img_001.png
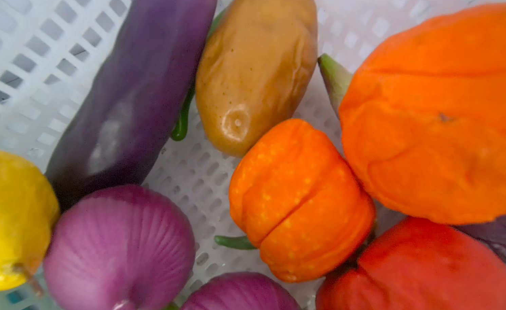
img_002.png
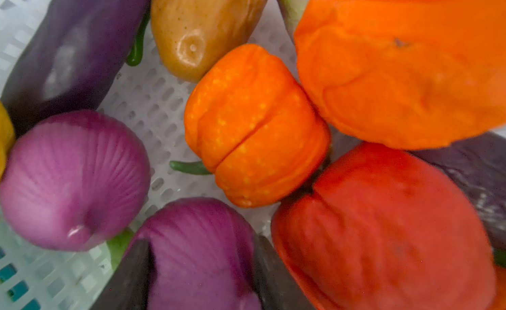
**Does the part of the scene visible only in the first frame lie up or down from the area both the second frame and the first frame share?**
up

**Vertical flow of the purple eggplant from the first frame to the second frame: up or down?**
up

